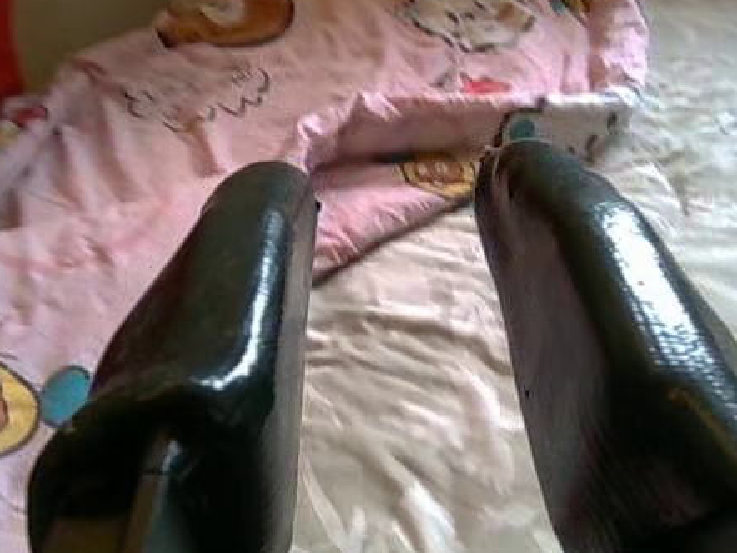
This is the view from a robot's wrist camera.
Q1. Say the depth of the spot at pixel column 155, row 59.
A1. 82.8 cm

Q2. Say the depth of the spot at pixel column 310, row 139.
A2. 59.7 cm

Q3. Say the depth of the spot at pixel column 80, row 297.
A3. 47.9 cm

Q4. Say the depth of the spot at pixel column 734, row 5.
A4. 107.0 cm

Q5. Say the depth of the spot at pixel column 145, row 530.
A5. 6.4 cm

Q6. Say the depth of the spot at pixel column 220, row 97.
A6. 75.8 cm

